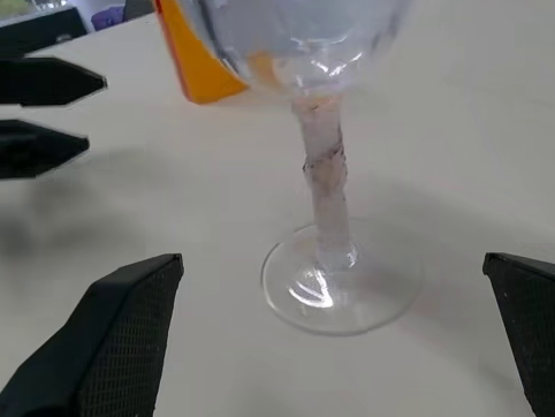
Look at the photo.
the point at (x=395, y=240) camera range: 0.206 meters.
nearest to cam (the point at (x=499, y=281)|the point at (x=4, y=308)): The point at (x=499, y=281).
camera proximity the point at (x=367, y=45) vs the point at (x=56, y=250): The point at (x=367, y=45).
nearer item, the point at (x=184, y=89) vs the point at (x=35, y=224): The point at (x=35, y=224).
measured distance the point at (x=56, y=250) to the point at (x=184, y=89): 0.185 meters.
the point at (x=35, y=224) / the point at (x=499, y=281) distance: 0.271 meters.
